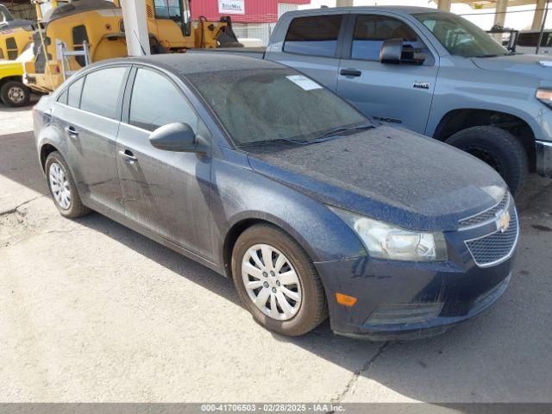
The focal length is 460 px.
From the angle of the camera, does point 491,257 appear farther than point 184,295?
No

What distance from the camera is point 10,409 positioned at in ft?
7.70

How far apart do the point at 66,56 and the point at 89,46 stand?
62cm

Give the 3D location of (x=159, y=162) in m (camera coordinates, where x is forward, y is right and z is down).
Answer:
(3.23, -0.82, -0.32)

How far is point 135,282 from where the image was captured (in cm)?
348

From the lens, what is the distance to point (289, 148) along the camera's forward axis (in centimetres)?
300

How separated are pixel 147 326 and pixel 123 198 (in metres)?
1.17

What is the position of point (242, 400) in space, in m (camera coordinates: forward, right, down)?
(2.38, -0.17, 1.01)

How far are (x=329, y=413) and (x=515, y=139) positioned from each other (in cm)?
338

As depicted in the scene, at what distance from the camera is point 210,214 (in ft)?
9.73

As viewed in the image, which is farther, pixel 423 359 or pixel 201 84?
pixel 201 84

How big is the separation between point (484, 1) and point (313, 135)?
107 ft

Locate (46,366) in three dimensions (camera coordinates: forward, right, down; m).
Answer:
(2.64, -1.33, 0.92)

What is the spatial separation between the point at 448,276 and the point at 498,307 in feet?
3.37

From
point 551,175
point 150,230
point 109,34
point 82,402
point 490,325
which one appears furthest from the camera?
point 109,34

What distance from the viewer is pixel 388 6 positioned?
5207 mm

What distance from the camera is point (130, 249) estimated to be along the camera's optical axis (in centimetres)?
400

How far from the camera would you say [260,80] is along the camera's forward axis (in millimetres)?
3578

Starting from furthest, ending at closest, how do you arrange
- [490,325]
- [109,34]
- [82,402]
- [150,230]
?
[109,34]
[150,230]
[490,325]
[82,402]

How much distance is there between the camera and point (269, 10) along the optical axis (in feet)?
119

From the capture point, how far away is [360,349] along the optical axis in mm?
2746

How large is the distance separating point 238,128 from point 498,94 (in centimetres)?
278

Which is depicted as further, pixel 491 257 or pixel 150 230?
pixel 150 230
